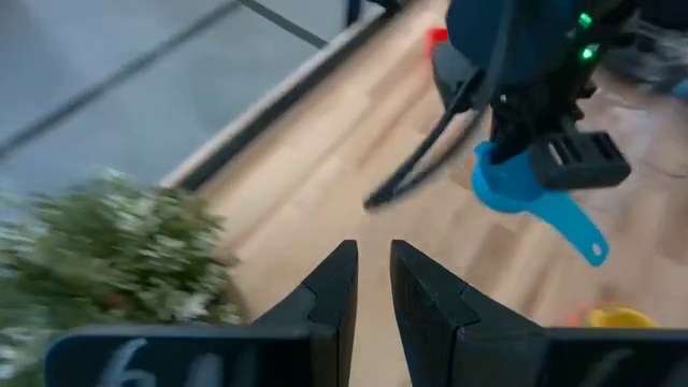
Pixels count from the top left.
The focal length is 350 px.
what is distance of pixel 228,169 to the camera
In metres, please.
0.458
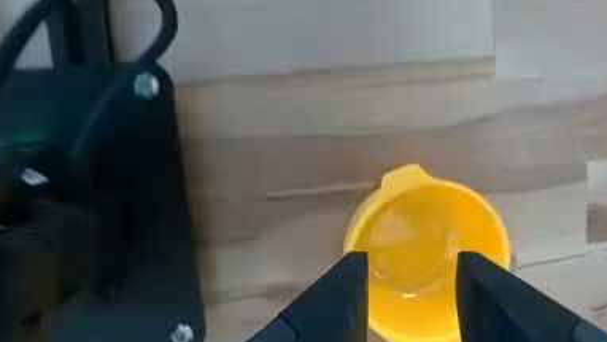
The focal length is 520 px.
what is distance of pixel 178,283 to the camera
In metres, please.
0.227
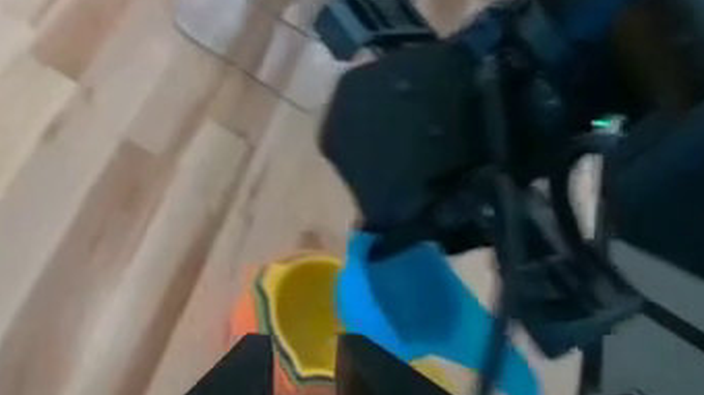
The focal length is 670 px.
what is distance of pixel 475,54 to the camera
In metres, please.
0.253
